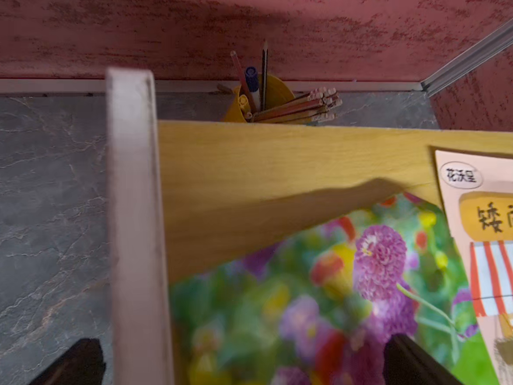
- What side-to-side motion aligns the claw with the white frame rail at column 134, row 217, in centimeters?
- Should be 2.6 cm to the left.
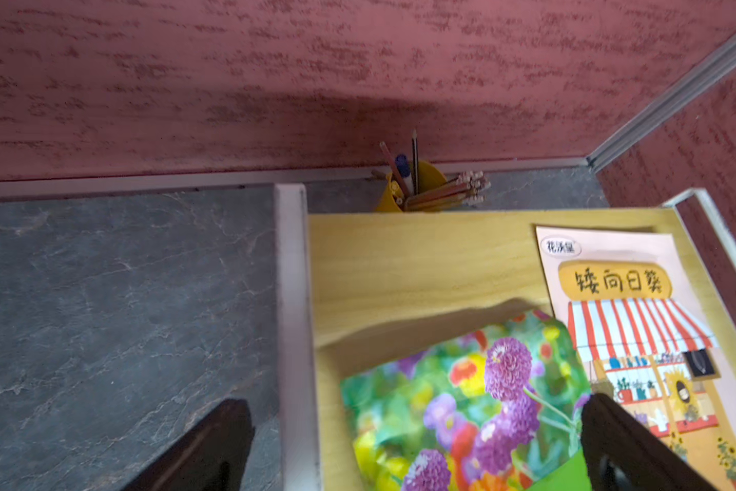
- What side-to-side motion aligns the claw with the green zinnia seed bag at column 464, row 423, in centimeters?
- Should be 2.1 cm to the right.
